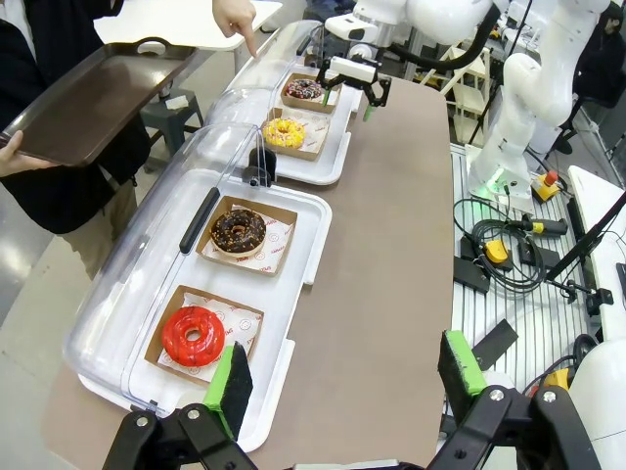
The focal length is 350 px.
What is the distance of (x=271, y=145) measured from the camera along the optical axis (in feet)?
2.389

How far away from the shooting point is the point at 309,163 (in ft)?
2.407

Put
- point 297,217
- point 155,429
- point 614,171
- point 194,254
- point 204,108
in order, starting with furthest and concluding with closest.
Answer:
point 614,171 → point 204,108 → point 297,217 → point 194,254 → point 155,429

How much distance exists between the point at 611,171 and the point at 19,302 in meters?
4.574

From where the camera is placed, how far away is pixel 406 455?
434 mm

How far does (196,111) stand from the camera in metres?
1.685

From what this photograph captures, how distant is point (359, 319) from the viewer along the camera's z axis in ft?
1.820

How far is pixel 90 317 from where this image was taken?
348 mm

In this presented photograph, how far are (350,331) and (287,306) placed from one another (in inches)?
4.21

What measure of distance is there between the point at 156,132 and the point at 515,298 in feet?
6.426

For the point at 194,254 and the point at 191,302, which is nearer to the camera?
the point at 191,302

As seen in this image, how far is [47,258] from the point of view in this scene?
1.500 meters

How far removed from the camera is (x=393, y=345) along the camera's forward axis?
53.4 centimetres

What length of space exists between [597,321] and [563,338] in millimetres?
173

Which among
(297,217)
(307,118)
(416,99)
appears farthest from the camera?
(416,99)

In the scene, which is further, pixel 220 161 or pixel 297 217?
pixel 297 217

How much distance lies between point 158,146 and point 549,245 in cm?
198.2

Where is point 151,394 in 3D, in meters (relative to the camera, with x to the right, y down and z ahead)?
(-0.231, 0.223, 0.440)

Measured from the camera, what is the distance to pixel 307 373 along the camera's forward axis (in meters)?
0.496

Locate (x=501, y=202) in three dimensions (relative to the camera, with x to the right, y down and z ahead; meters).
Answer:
(0.559, -0.107, 0.940)

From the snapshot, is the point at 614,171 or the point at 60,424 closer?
the point at 60,424

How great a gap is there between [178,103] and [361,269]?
1461mm

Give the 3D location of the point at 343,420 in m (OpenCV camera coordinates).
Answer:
(0.046, 0.259, 0.460)
